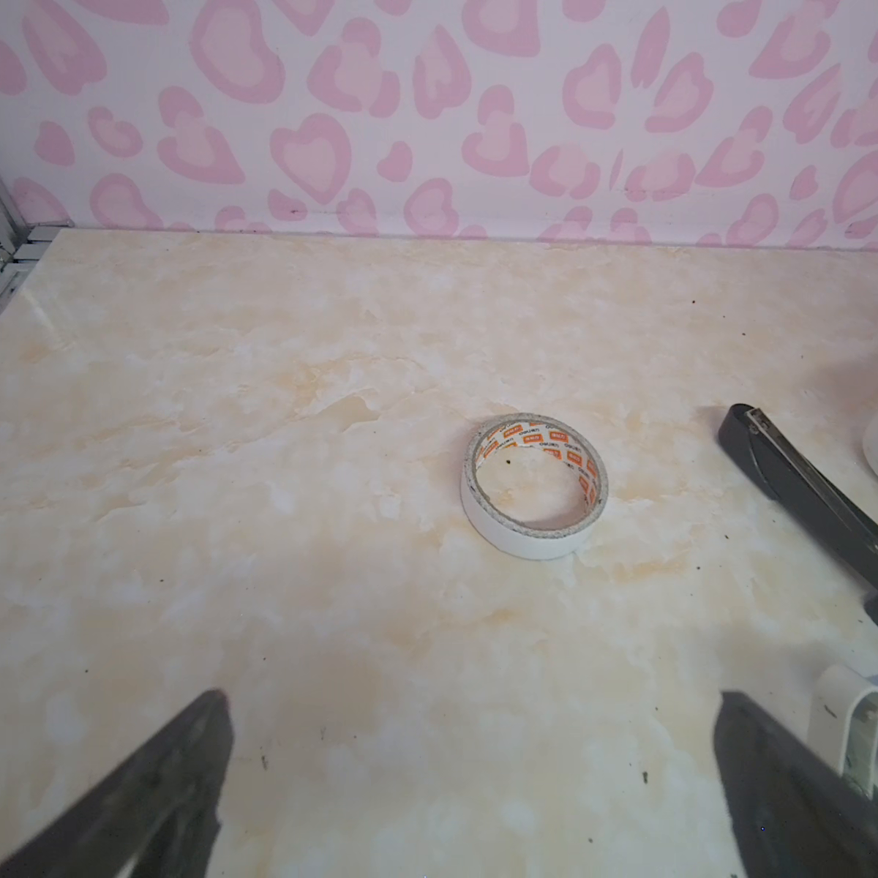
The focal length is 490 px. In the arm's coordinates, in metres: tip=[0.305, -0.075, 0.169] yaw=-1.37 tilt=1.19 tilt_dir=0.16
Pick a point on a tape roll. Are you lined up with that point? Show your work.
Tape roll: at (533, 486)
Where the gripper would land if lowered straight down: (425, 824)
Offset right in the picture ≈ 0.064 m
Offset up in the picture ≈ 0.172 m
Picture right, in the arm's axes = (cos(yaw), sin(yaw)) = (cos(-1.37), sin(-1.37)) = (0.199, -0.980)
Picture up, in the arm's axes = (-sin(yaw), cos(yaw)) = (0.980, 0.199)
Move = offset right · picture right + offset up · picture up = 0.064 · (0.199, -0.980) + 0.172 · (0.980, 0.199) = (0.181, -0.028) m
Target = tip + move = (0.305, -0.075) + (0.181, -0.028) = (0.486, -0.103) m
Length of the move = √(0.181² + (-0.028)²) = 0.183 m
Lined up (within 0.02 m)? 0.183 ≥ 0.02, so no
